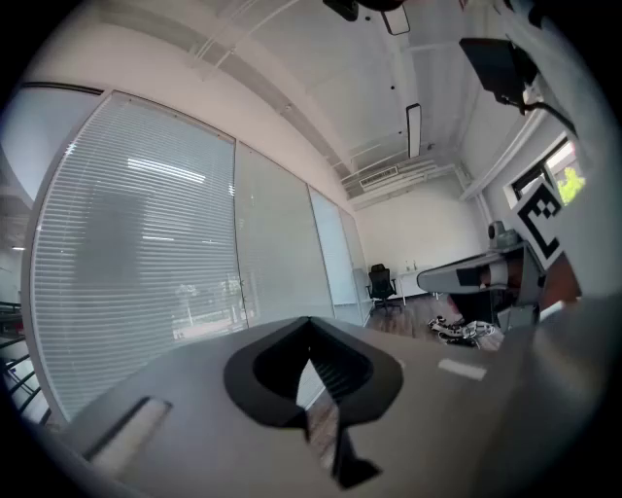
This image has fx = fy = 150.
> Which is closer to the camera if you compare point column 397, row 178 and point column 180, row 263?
Point column 180, row 263
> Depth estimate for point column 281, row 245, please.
0.91 metres
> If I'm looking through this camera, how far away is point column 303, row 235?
1.15 metres
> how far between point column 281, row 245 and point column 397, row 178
2.39 metres
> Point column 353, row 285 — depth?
1.78 metres
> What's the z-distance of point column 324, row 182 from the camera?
1.83 metres
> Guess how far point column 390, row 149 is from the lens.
1.94 metres
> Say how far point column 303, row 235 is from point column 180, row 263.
0.85 metres
